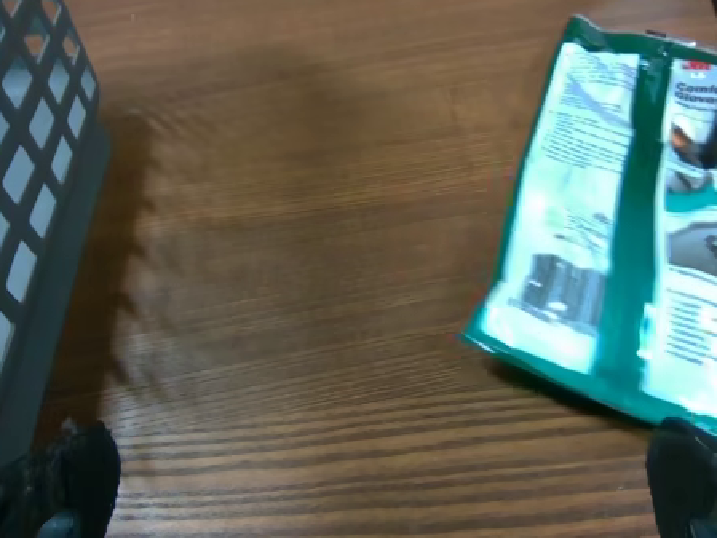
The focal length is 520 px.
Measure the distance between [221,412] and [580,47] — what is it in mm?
324

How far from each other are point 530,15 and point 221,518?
1.344 ft

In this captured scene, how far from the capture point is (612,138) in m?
0.285

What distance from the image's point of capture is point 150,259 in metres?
0.299

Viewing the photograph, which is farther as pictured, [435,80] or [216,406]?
[435,80]

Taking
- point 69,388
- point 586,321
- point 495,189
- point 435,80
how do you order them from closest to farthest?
point 586,321, point 69,388, point 495,189, point 435,80

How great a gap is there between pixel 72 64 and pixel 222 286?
154 millimetres

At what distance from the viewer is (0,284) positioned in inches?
8.65

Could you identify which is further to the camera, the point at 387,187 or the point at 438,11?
the point at 438,11

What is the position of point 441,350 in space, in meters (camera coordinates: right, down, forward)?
(0.039, 0.038, 0.242)

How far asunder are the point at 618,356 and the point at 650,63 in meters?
0.221

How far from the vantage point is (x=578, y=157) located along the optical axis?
28.1 centimetres

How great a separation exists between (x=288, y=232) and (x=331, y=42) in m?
0.198

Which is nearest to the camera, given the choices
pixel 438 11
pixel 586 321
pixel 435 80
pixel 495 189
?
pixel 586 321

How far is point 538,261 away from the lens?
24.2 cm

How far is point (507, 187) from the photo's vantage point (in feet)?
0.974

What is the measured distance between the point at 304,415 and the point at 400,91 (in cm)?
23.7

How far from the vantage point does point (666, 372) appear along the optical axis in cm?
20.7

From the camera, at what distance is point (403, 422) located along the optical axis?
0.736 ft

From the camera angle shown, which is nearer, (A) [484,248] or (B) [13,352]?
(B) [13,352]

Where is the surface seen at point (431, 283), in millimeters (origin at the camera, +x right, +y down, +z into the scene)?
(38, 7, 265)

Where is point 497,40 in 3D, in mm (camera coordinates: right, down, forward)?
(106, -174, 388)

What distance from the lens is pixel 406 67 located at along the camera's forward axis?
0.380 metres
